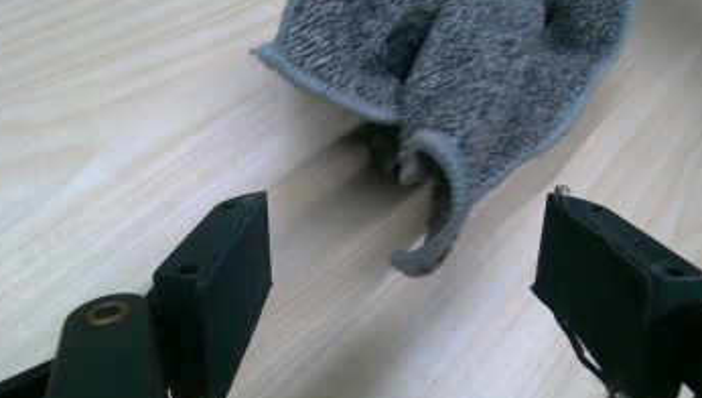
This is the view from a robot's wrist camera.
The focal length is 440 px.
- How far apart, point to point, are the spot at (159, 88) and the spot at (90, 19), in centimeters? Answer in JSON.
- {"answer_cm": 4.3}
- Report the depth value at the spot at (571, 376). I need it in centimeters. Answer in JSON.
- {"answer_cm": 14.9}
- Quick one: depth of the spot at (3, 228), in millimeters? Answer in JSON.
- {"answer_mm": 134}
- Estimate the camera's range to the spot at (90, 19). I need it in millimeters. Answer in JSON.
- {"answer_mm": 176}
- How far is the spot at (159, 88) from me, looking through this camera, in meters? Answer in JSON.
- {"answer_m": 0.168}
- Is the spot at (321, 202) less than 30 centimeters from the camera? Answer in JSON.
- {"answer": true}
